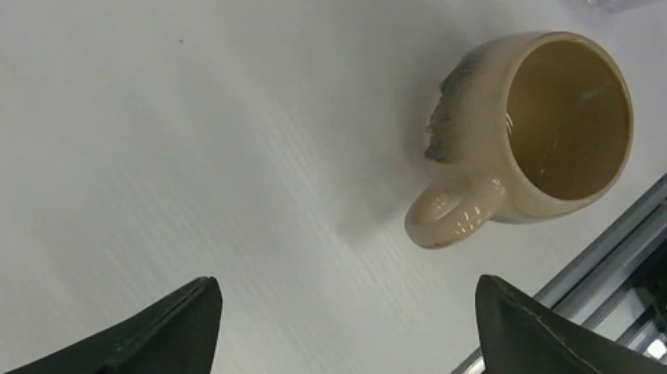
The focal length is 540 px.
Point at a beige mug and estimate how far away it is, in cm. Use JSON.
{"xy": [530, 127], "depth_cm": 32.8}
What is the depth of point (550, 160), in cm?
31.3
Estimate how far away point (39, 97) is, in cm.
26.1
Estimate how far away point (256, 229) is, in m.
0.298
